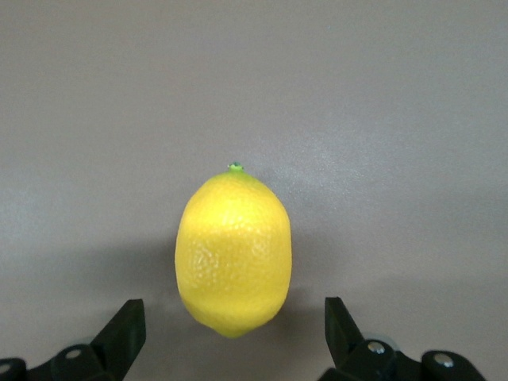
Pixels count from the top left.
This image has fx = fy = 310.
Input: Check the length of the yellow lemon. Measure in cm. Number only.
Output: 9.0
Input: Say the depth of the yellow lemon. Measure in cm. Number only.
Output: 13.9
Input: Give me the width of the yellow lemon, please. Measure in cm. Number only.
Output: 5.8
